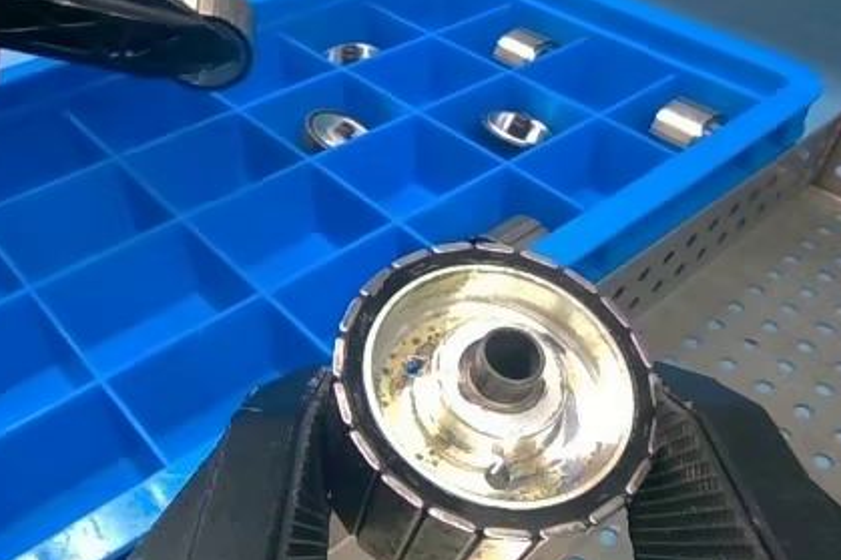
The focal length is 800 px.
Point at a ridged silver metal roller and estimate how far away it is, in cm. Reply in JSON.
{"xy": [496, 388], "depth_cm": 8.3}
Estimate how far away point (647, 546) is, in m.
0.088
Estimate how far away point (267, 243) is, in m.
0.322
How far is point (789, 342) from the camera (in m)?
0.310
